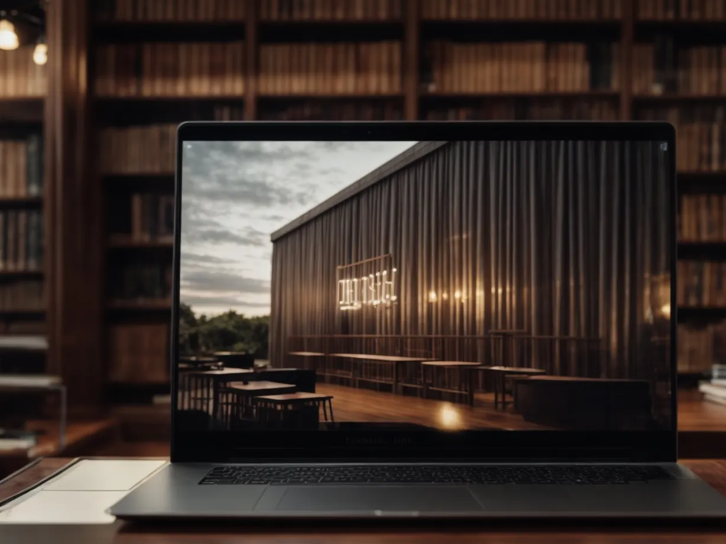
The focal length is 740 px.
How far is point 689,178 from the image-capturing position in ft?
9.44

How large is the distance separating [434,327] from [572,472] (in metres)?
0.23

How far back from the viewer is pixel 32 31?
106 inches

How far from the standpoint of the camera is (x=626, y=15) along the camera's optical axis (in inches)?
109

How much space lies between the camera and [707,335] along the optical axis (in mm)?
2786

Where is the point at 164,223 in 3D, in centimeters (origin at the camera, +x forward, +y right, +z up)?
(308, -80, 20)

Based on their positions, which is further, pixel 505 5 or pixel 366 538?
pixel 505 5

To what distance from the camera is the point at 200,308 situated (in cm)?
91

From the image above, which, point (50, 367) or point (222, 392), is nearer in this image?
point (222, 392)

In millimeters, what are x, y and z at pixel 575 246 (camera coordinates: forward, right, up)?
(883, 261, 31)

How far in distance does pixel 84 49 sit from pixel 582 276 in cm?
263

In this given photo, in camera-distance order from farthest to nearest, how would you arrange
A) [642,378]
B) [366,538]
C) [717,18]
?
[717,18] > [642,378] > [366,538]

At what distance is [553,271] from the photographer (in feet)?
2.90

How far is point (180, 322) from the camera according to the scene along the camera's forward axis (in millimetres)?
906

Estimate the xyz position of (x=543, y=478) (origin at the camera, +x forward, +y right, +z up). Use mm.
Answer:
(786, 196, -225)

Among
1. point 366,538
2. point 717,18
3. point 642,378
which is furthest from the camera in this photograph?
point 717,18

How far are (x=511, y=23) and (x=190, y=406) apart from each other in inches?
96.7

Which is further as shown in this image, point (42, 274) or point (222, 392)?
point (42, 274)

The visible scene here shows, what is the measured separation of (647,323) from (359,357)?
1.14 ft

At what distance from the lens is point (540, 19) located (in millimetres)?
2821

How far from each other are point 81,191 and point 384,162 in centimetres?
228

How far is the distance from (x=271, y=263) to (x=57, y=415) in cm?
221

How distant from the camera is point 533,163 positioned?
90 cm
